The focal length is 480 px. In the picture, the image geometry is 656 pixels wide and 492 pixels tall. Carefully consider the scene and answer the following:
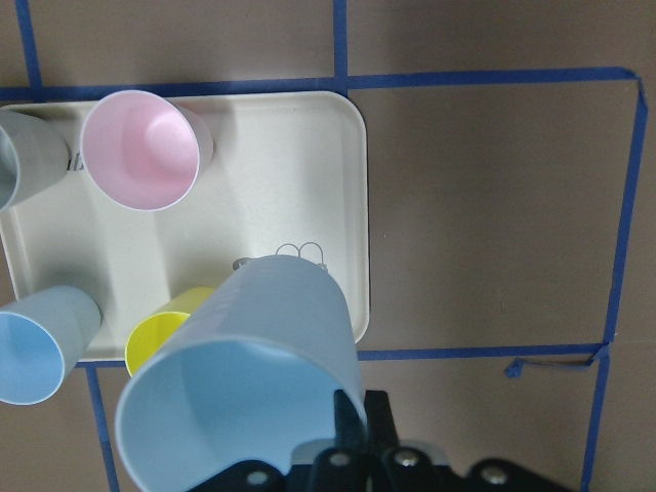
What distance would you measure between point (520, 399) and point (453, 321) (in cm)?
10.7

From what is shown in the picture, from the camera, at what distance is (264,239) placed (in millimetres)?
409

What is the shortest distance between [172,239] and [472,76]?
0.916 feet

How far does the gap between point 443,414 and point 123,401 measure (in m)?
0.380

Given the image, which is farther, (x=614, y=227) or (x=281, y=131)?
(x=614, y=227)

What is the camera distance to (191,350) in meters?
0.180

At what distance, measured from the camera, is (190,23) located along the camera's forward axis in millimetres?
361

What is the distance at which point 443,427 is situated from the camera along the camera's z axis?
46.4 centimetres

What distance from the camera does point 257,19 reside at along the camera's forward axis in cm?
36.1

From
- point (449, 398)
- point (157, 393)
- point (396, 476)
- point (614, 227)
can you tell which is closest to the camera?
point (396, 476)

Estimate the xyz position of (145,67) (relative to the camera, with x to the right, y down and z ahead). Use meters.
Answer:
(-0.144, -0.141, 0.370)

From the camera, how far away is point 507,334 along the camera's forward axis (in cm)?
43.6

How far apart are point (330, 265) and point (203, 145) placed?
0.151 m

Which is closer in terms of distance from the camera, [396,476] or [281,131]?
[396,476]

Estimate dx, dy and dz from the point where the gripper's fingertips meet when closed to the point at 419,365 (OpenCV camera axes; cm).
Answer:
(7.1, 5.2, 28.4)

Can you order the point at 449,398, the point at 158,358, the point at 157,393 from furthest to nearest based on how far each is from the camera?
1. the point at 449,398
2. the point at 157,393
3. the point at 158,358

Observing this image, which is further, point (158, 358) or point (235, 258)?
point (235, 258)

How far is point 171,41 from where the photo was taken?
36.5 centimetres

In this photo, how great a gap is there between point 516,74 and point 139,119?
11.45 inches

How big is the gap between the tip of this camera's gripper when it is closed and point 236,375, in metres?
0.062

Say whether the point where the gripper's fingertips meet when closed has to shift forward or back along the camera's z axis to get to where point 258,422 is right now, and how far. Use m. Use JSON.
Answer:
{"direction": "forward", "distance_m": 0.026}

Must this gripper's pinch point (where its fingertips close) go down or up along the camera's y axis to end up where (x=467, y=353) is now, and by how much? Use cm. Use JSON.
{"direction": "down", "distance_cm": 4.0}

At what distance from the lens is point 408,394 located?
1.487ft

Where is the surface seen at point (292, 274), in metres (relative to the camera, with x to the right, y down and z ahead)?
(-0.015, 0.010, 0.183)

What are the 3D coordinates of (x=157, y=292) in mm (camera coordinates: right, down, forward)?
(-154, 40, 422)

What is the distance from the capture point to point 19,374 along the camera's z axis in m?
0.368

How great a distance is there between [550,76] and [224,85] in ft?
0.840
